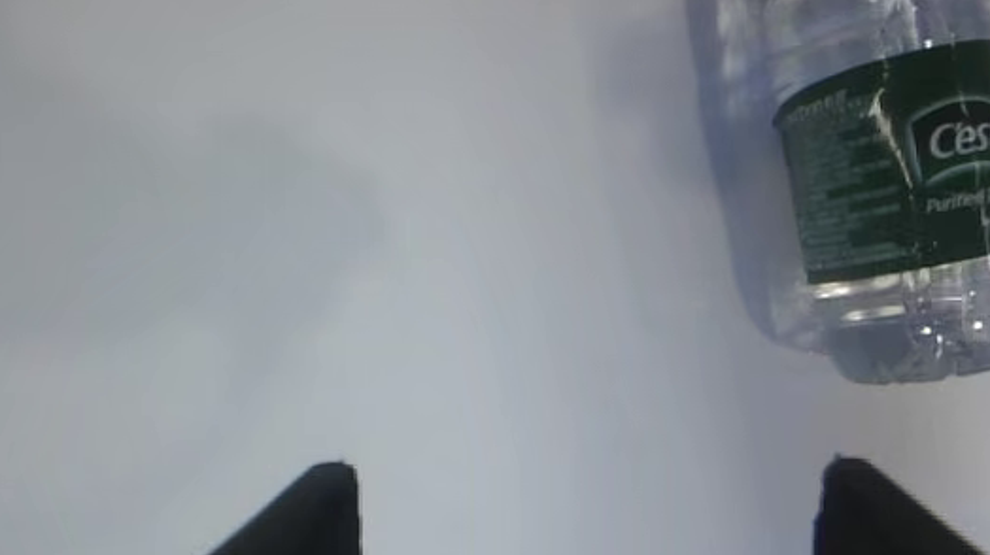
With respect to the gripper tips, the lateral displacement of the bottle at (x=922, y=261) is 86 mm to the right.
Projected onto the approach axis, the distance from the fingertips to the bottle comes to 120 mm.
